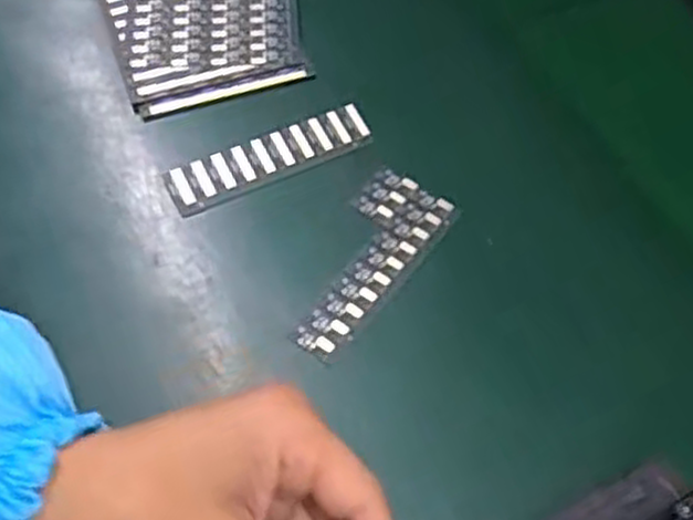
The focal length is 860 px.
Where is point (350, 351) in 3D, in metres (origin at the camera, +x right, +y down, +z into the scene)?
(0.002, 0.038, 0.362)

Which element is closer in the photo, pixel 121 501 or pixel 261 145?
pixel 121 501

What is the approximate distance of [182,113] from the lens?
0.428 m

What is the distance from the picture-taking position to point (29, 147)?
413 mm

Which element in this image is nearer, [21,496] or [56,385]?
[21,496]

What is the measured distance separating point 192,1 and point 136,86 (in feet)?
0.217

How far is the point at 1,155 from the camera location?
41.3 cm

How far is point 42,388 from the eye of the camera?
0.909 ft

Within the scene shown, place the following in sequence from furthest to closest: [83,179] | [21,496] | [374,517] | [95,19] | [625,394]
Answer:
1. [95,19]
2. [83,179]
3. [625,394]
4. [374,517]
5. [21,496]

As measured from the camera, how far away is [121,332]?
37.0 cm

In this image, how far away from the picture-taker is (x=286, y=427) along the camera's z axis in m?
0.261

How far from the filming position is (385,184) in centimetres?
40.7

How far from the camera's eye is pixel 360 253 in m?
0.385

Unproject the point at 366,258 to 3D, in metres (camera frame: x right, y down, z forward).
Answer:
(0.009, -0.001, 0.384)

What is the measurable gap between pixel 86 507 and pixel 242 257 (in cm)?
15.9

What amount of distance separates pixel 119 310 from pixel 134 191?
2.32 inches

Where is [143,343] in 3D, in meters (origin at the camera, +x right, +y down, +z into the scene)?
(-0.086, 0.035, 0.367)

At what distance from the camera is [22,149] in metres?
0.413

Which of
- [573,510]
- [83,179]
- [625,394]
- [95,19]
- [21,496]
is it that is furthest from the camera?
[95,19]

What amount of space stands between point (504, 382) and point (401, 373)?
0.143ft

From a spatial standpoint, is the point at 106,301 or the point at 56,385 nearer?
the point at 56,385

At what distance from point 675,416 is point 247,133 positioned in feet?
0.758

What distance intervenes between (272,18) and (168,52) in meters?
0.059
